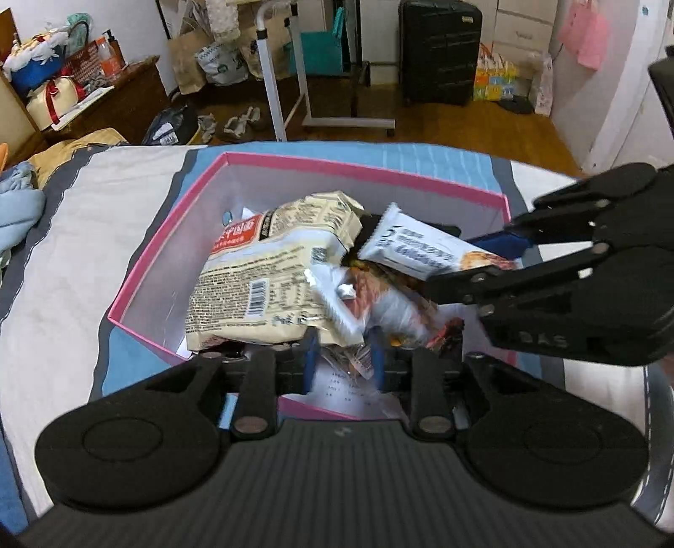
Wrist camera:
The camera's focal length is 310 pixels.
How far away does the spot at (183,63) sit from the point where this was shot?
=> 1187 mm, roughly.
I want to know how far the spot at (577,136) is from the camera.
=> Its depth is about 1060 mm.
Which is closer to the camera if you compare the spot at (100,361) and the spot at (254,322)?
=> That would be the spot at (254,322).
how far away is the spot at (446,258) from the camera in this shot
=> Looks like 170 mm.
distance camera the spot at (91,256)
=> I'd estimate 381 mm.
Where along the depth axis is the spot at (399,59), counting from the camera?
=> About 1266 mm from the camera.
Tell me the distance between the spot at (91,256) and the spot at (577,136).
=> The distance is about 1729 mm.
